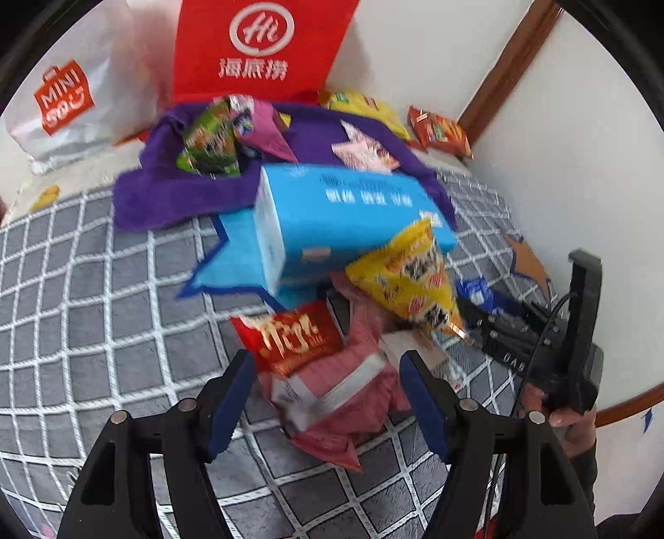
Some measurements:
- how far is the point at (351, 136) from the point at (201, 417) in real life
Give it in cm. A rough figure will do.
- Around 38 cm.
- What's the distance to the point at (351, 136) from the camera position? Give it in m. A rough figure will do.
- The camera is 0.33 m from the point at (351, 136).
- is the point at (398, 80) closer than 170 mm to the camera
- nope
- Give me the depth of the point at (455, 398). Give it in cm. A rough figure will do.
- Around 7 cm.
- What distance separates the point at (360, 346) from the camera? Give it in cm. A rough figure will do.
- Close to 13 cm.
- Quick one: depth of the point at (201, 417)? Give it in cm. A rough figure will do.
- Looks like 7 cm.
